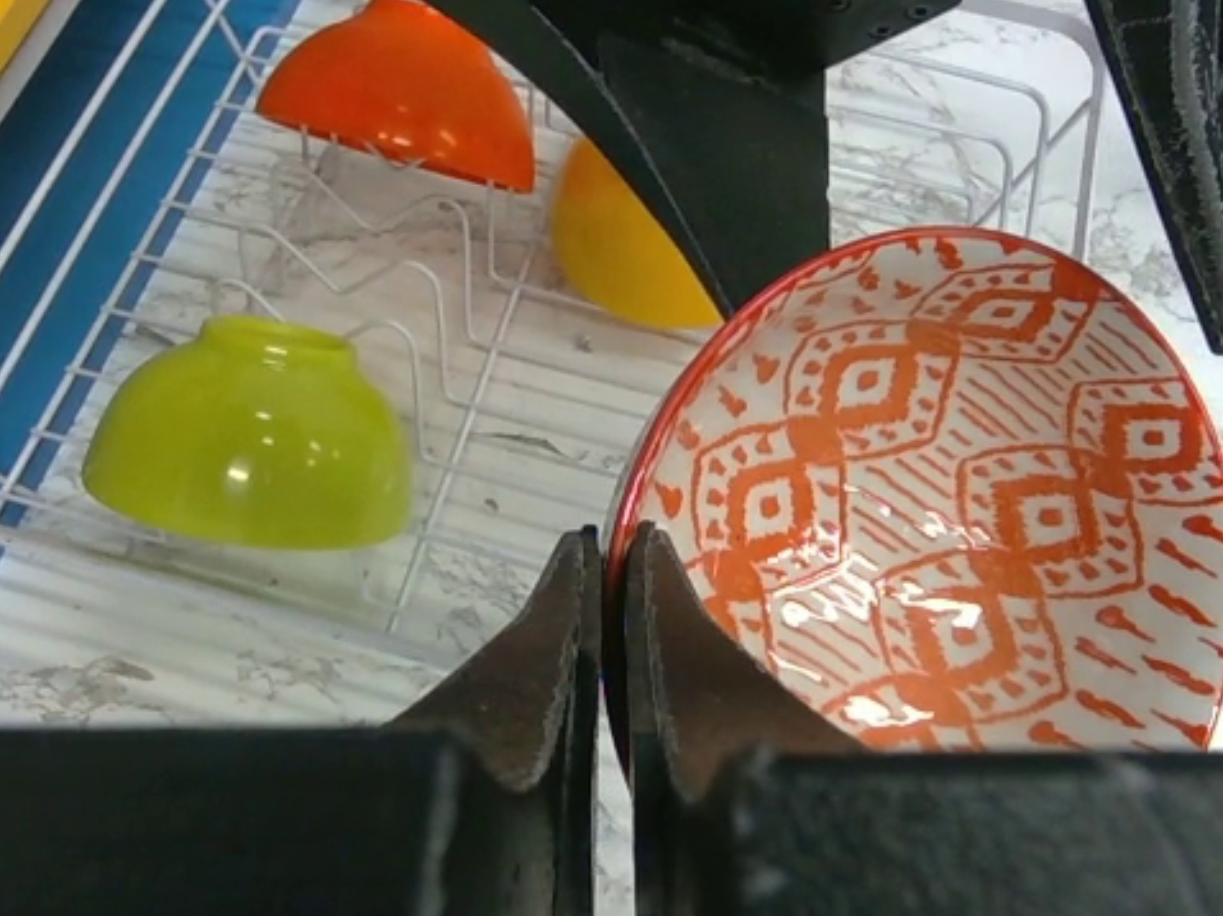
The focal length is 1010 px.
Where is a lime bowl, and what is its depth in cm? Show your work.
Location: (252, 436)
Edge pixels: (104, 415), (406, 449)
Apparent size = √((406 − 104)² + (449 − 415)²) = 304 px
True size ≈ 9.7 cm
Depth = focal length × true size / apparent size = 1010 × 9.7 / 304 = 32.2 cm
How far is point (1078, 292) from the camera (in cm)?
16.5
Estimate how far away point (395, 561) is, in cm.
41.8
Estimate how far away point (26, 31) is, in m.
0.357
